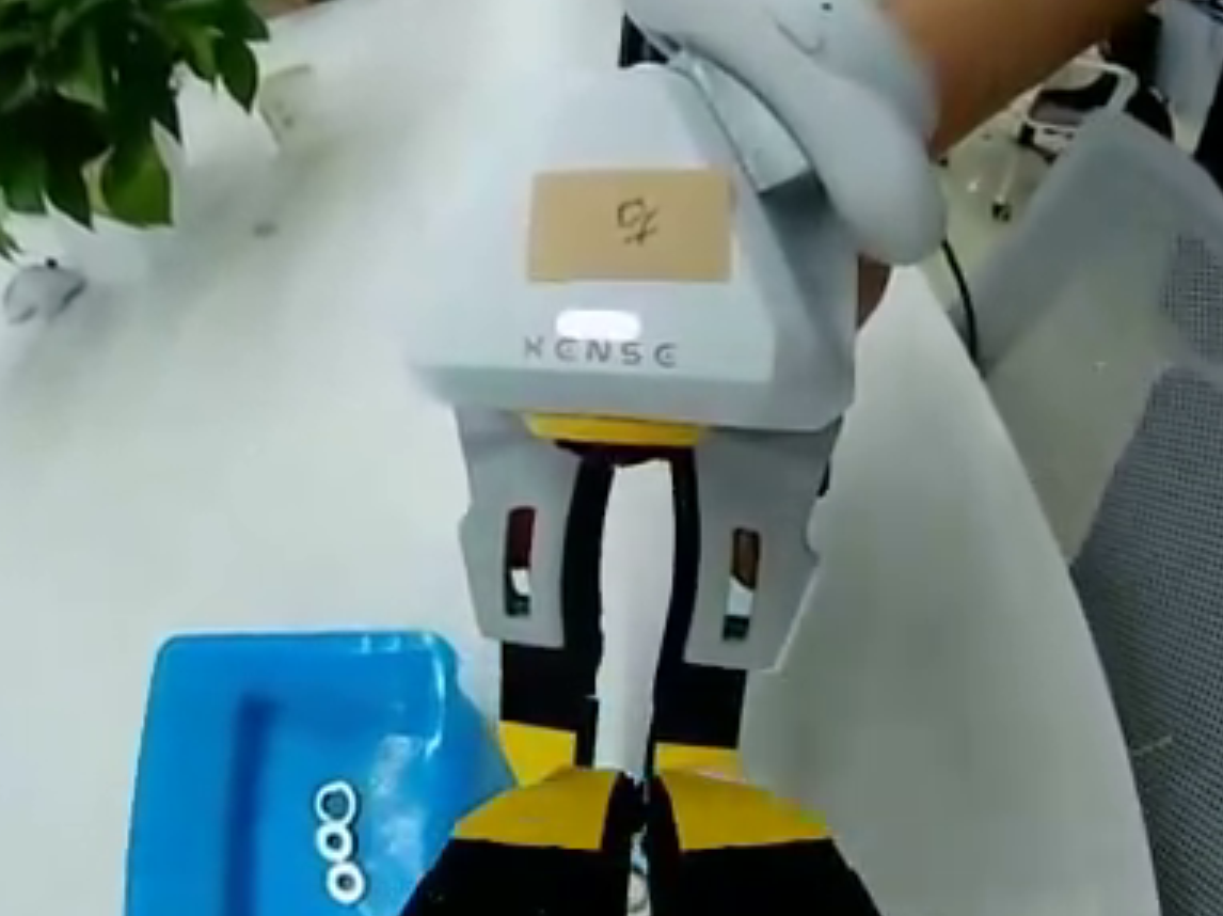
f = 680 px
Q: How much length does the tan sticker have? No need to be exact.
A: 25 mm
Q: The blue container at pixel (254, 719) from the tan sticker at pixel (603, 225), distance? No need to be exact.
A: 254 mm
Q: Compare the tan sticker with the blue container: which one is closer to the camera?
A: the tan sticker
